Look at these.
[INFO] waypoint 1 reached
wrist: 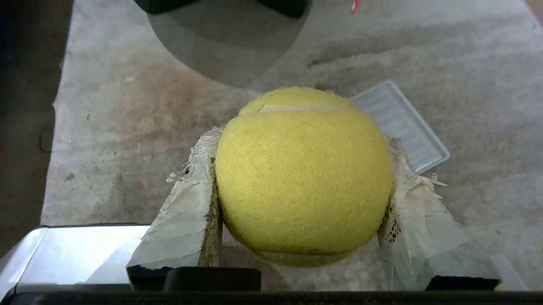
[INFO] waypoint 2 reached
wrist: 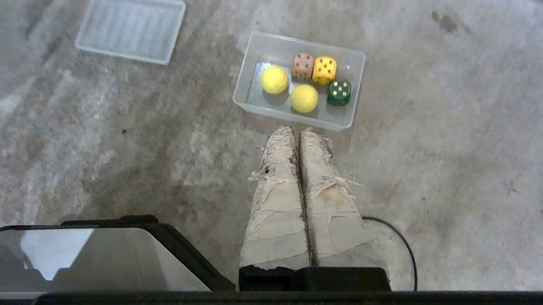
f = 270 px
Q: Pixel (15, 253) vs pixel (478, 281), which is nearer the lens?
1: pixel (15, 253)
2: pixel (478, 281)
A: 1
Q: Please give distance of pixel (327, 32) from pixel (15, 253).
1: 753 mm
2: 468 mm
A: 1
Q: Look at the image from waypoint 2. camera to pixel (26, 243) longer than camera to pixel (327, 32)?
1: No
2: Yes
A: 1
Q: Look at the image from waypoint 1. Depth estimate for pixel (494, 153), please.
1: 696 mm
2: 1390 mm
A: 1
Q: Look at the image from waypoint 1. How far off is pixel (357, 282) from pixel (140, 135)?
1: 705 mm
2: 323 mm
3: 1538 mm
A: 1
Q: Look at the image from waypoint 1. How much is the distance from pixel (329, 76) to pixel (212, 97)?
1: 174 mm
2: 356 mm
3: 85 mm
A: 2
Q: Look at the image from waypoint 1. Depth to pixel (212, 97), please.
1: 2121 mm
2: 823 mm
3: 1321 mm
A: 2
